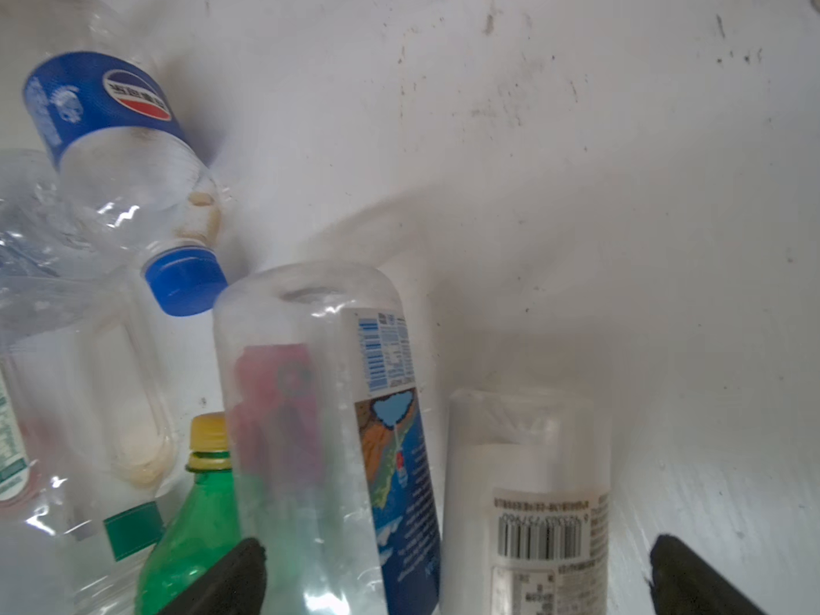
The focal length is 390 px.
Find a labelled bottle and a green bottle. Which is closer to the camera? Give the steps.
Labelled bottle: at (335, 491), depth ≈ 13.5 cm
Green bottle: at (203, 532), depth ≈ 16.2 cm
Comparison: 13.5 < 16.2
Closer to the camera: labelled bottle
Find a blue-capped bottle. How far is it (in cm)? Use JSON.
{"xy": [137, 184], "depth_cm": 18.1}
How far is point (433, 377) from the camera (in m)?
0.18
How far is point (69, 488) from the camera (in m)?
0.18
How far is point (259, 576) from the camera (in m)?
0.10
